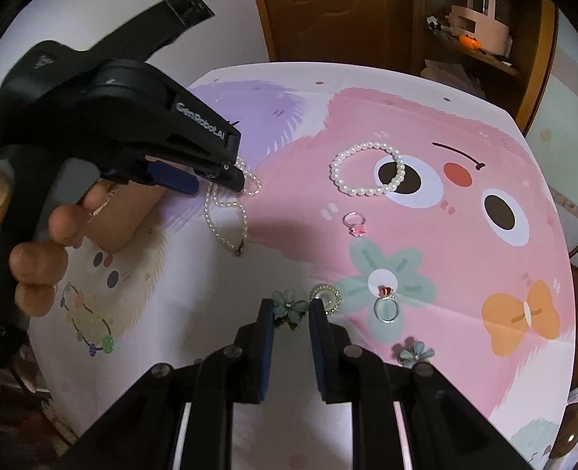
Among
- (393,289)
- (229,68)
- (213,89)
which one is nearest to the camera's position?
(393,289)

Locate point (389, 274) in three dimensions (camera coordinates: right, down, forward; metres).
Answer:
(0.069, 0.027, 0.152)

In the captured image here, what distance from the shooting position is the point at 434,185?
0.616 ft

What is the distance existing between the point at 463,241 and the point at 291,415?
18.0 cm

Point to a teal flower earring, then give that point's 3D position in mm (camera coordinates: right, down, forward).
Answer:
(290, 306), at (1, 46, 148)

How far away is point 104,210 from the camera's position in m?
0.166

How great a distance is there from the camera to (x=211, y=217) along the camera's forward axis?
0.657 ft

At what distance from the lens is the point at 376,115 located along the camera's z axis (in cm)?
25.5

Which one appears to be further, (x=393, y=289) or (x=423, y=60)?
(x=423, y=60)

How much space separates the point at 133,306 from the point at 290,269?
138mm

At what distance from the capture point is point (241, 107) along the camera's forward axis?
305 mm

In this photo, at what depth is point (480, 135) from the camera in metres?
0.225

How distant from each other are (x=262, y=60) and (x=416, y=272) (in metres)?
1.551

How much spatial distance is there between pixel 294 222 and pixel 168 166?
114mm

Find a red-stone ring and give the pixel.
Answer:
(386, 306)

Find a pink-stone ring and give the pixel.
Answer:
(355, 225)

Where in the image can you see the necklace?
[242, 225]

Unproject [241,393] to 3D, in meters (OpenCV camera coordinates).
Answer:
(-0.016, 0.051, 0.064)

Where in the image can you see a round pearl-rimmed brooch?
(327,297)

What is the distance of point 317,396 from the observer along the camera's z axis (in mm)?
118

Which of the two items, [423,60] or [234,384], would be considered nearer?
[234,384]

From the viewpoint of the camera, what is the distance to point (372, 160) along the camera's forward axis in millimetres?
212

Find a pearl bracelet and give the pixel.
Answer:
[335,170]
